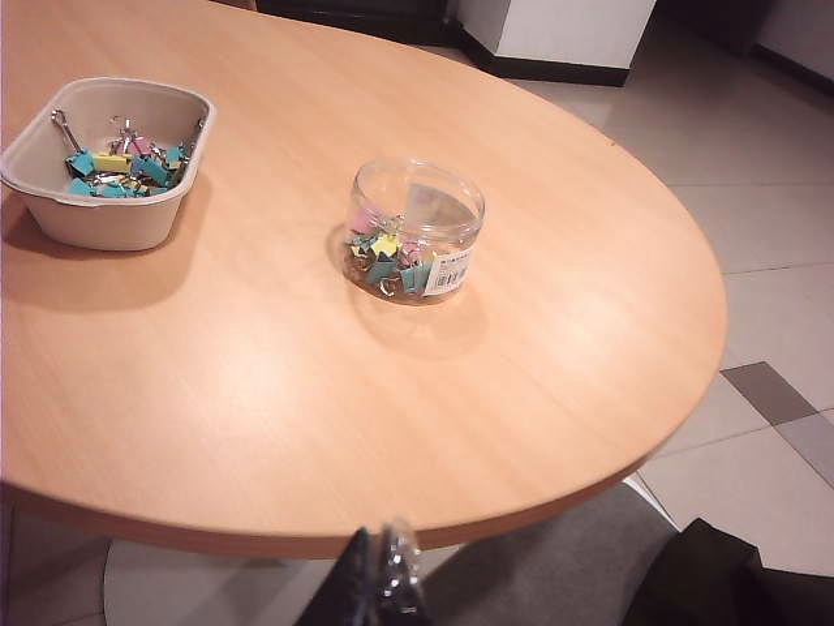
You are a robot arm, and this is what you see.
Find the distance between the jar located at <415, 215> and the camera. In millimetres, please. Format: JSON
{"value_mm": 452}
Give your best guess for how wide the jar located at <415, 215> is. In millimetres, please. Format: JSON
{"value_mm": 94}
